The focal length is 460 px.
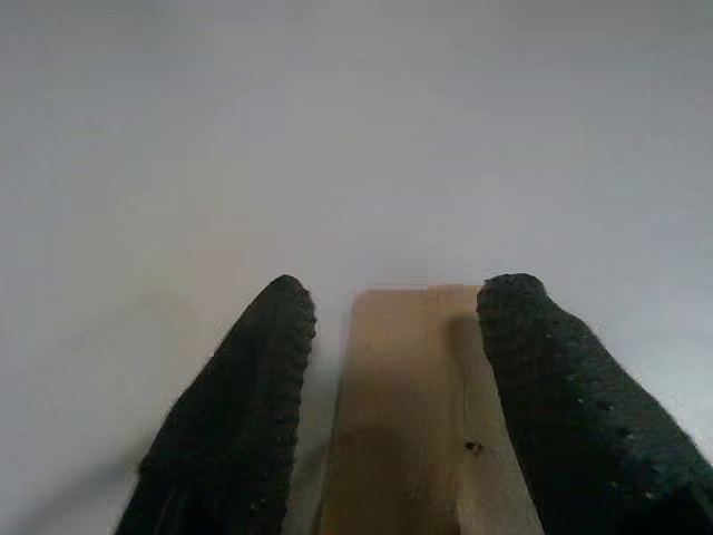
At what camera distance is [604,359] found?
0.066 meters

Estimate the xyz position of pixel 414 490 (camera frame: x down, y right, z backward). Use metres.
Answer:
(0.045, 0.010, -0.090)

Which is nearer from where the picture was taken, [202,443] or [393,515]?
[202,443]

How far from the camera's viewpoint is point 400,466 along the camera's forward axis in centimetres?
9.3

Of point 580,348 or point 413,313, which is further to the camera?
point 413,313

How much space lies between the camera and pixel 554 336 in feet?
0.233

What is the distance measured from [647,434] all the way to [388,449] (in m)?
0.053

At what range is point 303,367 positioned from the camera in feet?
0.285

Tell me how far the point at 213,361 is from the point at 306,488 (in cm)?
4.1

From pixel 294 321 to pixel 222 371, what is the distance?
1.9 centimetres

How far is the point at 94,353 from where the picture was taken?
0.134 metres

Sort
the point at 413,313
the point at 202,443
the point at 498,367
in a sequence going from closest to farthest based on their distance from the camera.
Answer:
the point at 202,443, the point at 498,367, the point at 413,313

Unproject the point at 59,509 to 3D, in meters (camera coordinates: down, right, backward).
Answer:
(0.058, -0.072, -0.106)

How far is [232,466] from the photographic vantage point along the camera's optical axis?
60 millimetres

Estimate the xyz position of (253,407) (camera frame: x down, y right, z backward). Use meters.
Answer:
(0.020, -0.016, -0.065)

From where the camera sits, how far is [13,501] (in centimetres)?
10.7

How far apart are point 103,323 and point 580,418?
0.453 ft

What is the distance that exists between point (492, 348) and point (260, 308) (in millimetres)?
46

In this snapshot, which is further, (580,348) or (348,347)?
(348,347)

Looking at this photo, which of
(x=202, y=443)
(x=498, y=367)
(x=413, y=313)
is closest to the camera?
(x=202, y=443)

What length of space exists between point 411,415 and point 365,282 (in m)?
0.050

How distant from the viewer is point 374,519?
0.088m

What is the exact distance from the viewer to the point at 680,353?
0.122 meters
